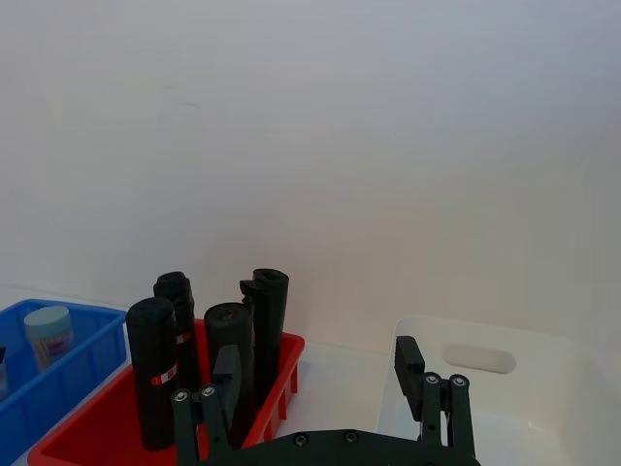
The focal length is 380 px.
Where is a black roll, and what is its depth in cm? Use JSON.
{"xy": [149, 319], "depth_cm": 35.4}
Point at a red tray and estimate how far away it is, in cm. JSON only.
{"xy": [100, 436], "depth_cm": 38.0}
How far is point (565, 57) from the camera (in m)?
0.391
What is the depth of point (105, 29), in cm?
53.3
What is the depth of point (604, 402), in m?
0.340
